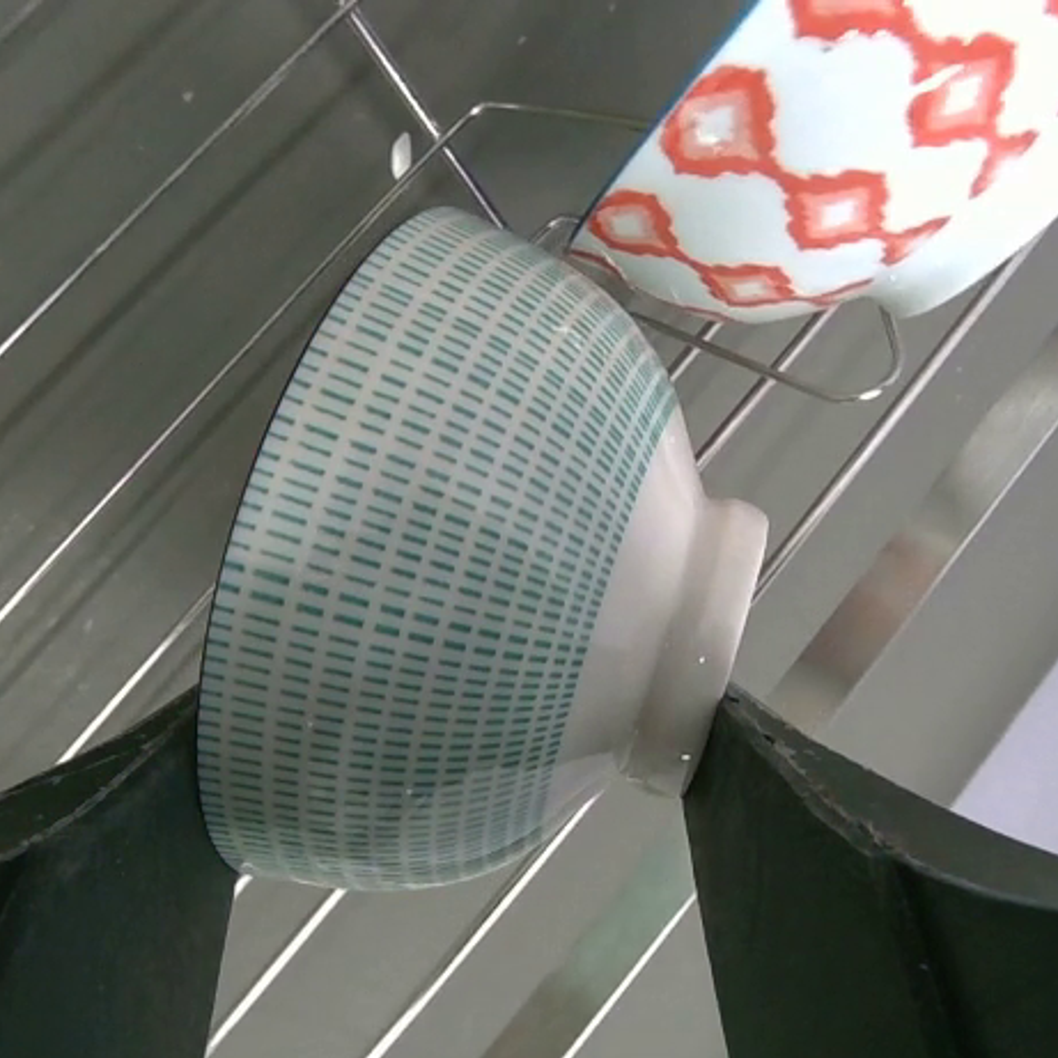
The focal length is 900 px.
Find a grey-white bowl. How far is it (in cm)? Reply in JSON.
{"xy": [448, 597], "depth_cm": 10.5}
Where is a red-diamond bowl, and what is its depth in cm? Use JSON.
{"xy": [859, 138], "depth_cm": 12.3}
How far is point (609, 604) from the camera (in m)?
0.115
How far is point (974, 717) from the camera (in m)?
0.478
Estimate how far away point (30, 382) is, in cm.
17.8
